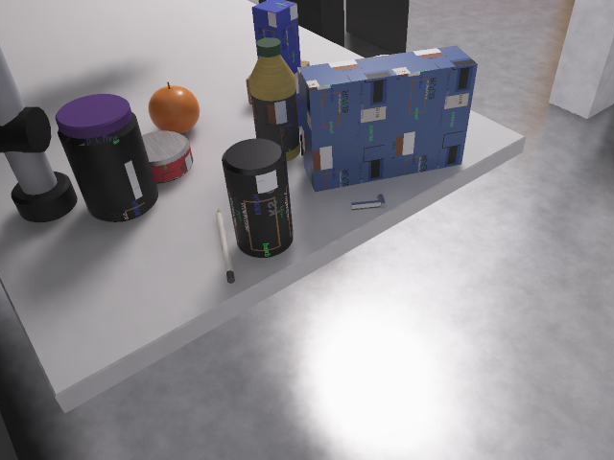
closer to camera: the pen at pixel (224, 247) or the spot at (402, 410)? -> Going with the pen at pixel (224, 247).
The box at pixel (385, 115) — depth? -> Somewhere near 66.9 cm.
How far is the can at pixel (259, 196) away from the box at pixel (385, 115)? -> Somewhere around 20.5 cm.
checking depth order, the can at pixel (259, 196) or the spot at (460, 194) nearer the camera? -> The nearer one is the can at pixel (259, 196).
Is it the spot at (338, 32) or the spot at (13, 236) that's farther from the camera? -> Probably the spot at (338, 32).
